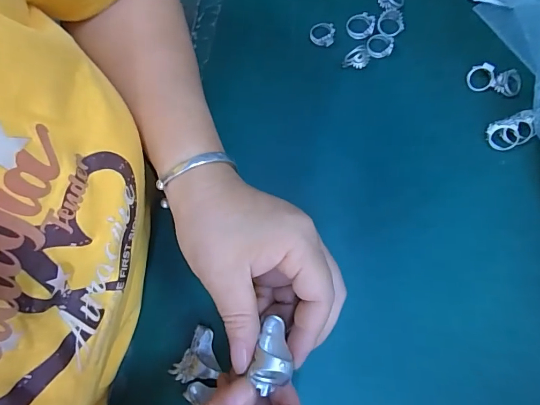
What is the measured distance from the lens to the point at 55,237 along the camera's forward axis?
7.23 inches

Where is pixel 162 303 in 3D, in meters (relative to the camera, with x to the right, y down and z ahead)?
(-0.083, 0.078, 0.292)

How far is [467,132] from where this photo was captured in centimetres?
30.9

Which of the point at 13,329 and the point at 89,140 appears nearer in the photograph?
the point at 13,329

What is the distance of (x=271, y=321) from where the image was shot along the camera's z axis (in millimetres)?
218

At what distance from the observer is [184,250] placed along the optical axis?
208 millimetres

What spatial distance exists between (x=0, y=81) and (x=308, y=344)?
18.1 cm

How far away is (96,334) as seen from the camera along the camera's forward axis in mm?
210

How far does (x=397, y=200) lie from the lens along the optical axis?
0.306m

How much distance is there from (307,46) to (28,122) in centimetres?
24.3

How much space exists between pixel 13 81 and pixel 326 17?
0.263 metres

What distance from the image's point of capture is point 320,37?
12.94 inches

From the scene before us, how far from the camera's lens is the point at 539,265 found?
295 mm

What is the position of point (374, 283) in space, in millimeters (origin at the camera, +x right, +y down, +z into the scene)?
(80, 62, 292)

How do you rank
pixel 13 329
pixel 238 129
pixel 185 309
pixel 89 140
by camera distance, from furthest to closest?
pixel 238 129 > pixel 185 309 > pixel 89 140 > pixel 13 329

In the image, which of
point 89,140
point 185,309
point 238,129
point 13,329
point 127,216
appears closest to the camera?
point 13,329

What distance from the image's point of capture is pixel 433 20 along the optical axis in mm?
330

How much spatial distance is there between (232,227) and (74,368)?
0.363 ft

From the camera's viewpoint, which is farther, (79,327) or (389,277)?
(389,277)

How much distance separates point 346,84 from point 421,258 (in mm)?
156

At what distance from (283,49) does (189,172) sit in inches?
7.03

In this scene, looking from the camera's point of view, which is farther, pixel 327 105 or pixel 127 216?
pixel 327 105

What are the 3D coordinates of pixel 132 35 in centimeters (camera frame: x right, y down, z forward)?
(-8.4, -10.2, 23.1)
